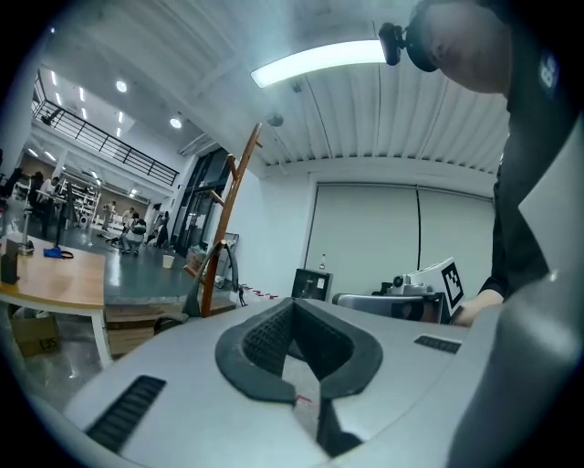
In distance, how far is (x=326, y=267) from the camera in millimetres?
2103

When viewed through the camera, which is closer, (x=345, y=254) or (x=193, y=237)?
(x=345, y=254)

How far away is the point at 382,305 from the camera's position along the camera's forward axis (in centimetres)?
11.9

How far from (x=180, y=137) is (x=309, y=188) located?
5.761m

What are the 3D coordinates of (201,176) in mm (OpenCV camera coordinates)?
(-3355, -2048, 4342)

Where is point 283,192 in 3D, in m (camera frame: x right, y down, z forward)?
(-0.168, -0.755, 2.536)

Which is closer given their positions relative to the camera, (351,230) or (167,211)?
(351,230)

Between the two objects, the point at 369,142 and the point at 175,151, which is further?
the point at 175,151

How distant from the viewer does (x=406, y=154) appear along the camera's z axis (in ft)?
5.186

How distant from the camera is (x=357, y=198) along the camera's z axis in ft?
7.076

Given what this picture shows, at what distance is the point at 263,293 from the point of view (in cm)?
211.8

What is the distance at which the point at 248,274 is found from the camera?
7.780 ft

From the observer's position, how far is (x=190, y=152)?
455.8 cm

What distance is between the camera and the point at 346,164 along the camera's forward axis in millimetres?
2074

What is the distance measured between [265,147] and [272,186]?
743mm

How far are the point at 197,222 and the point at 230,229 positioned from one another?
6.422 ft

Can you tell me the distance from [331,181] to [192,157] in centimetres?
588.8

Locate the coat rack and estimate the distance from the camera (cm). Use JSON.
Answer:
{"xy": [228, 211], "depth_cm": 46.5}
